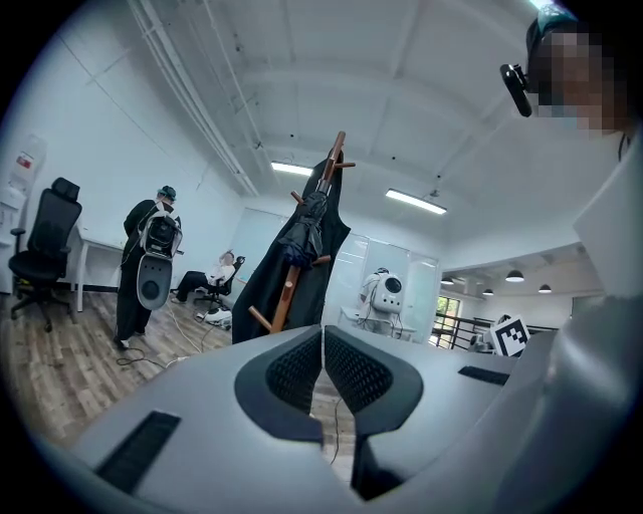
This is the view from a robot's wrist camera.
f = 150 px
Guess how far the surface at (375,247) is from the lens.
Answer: 379.9 centimeters
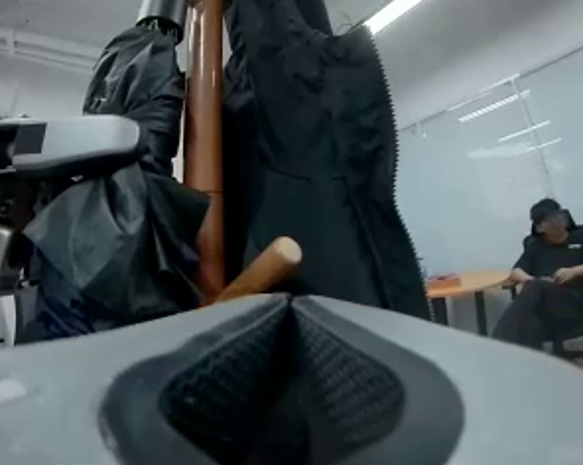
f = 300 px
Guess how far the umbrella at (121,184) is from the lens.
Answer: 15.3 centimeters
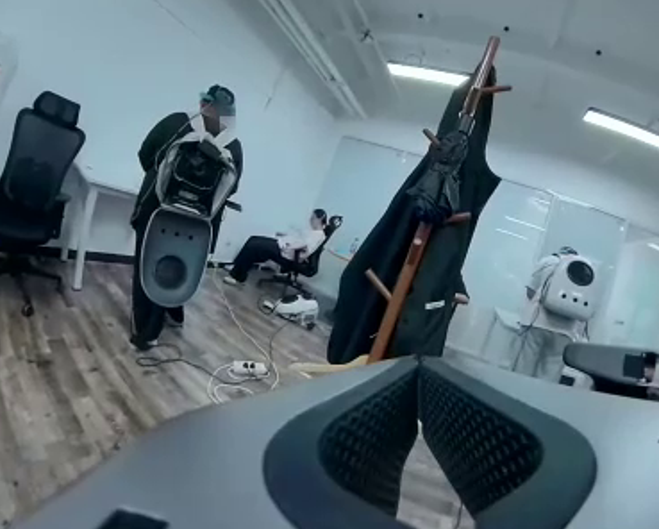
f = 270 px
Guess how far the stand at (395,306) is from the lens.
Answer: 64.5 centimeters
